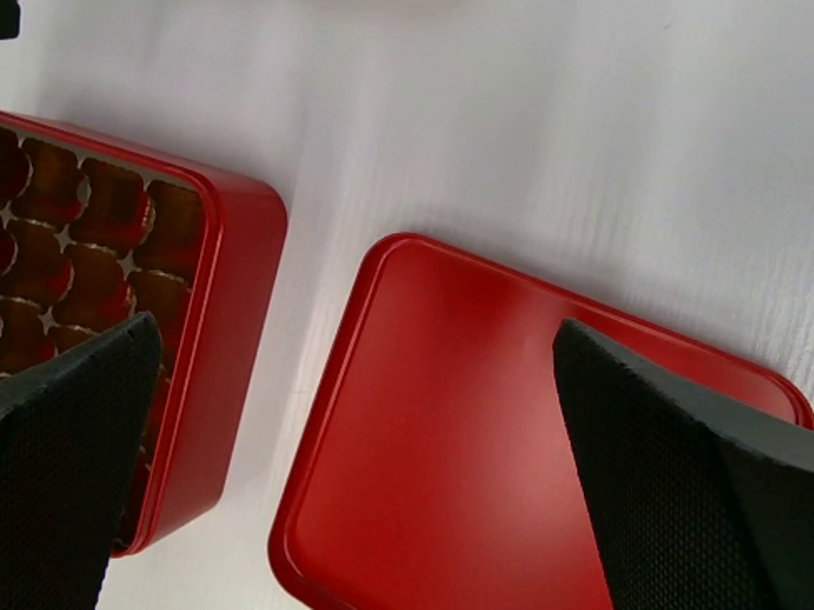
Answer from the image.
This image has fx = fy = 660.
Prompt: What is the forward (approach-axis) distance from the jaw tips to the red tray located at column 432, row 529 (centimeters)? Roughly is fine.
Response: It's 1 centimeter.

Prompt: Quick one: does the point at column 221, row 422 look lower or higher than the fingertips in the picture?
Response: The point at column 221, row 422 is lower in the picture.

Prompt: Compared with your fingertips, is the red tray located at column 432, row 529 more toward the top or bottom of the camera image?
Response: The red tray located at column 432, row 529 is closer to the bottom edge than the fingertips.

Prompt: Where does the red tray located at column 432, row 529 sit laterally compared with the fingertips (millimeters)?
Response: 33 millimeters to the right, roughly.

